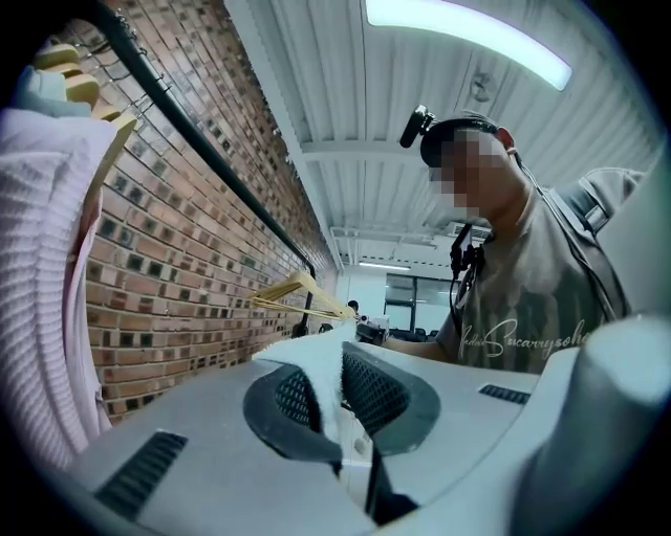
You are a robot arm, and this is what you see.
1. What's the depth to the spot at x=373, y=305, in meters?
4.05 meters.
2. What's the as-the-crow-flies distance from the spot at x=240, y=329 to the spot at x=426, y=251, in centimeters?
385 centimeters.
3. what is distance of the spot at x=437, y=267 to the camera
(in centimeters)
405 centimeters.
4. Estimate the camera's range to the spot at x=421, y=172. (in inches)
59 inches.
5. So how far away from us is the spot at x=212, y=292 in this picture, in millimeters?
617 millimeters.
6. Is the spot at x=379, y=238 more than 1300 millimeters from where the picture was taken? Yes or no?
Yes.
